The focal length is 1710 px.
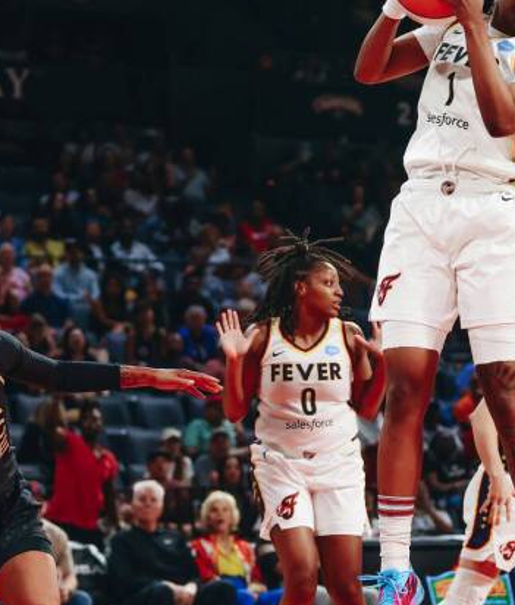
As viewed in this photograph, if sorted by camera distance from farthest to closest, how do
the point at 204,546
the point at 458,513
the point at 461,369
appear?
the point at 461,369 → the point at 458,513 → the point at 204,546

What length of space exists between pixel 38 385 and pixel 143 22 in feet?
54.9

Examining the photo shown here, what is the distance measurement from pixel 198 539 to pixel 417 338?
6472 mm

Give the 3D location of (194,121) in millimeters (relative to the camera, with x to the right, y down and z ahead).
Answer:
(-792, -2271, 21530)

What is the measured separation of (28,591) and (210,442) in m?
8.06

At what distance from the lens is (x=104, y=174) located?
60.3ft

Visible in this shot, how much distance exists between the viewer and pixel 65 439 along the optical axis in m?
12.6

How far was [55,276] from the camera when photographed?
1645 centimetres

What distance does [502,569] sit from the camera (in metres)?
8.08

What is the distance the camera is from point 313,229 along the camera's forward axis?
20.1m

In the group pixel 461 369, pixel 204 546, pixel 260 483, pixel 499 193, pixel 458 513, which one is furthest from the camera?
pixel 461 369

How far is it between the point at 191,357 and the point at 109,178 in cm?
346

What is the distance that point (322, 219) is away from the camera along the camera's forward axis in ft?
65.0

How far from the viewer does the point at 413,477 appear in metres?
5.95

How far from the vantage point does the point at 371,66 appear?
603 centimetres

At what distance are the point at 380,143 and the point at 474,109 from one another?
615 inches

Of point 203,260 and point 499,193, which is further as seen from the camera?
point 203,260

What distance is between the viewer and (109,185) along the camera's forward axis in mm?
18298

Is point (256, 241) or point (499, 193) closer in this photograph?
point (499, 193)

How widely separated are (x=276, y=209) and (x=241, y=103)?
1.78 metres

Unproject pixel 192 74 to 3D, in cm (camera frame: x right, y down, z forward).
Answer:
(-81, -287, 2163)

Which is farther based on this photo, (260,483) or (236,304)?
(236,304)

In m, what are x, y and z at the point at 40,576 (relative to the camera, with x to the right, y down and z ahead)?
(-0.74, 0.93, 5.75)
